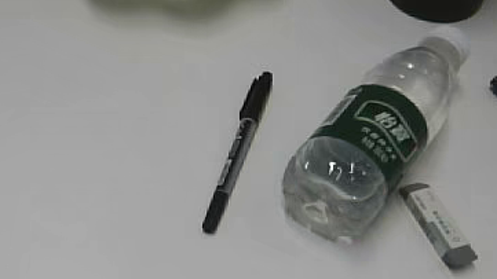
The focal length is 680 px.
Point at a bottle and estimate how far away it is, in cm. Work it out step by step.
Position in the image: (339, 179)
Opposite edges: (343, 100), (417, 154)
Size in the image = √((417 − 343)² + (154 − 100)²) = 92 px
Actual size ≈ 5.3 cm
Depth = focal length × actual size ÷ size in the image = 680 × 5.3 ÷ 92 = 39.2 cm
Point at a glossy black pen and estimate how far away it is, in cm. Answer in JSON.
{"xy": [259, 90], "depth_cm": 46.5}
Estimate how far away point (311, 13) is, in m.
0.529
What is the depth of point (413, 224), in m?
0.417
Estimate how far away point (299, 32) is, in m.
0.516
